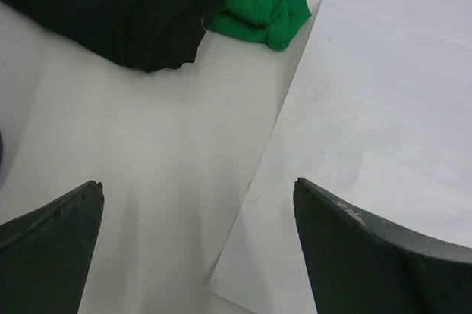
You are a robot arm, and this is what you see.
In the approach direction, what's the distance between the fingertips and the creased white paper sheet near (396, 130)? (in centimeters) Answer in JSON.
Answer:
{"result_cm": 7.0}
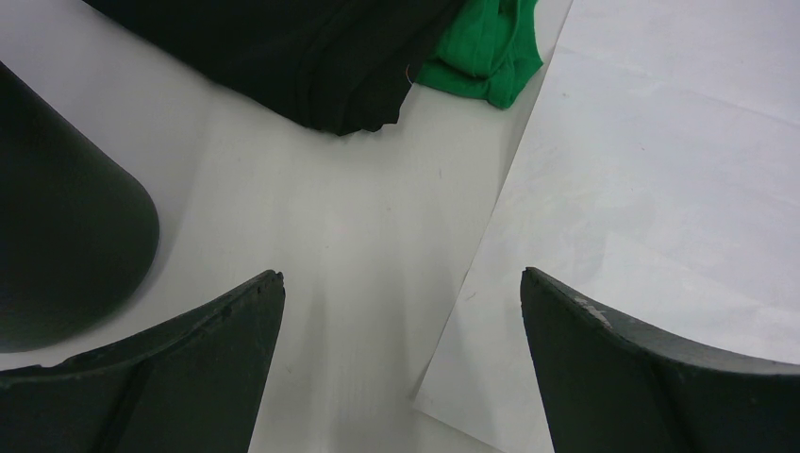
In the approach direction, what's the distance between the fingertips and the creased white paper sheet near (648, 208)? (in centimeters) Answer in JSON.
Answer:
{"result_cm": 7.1}
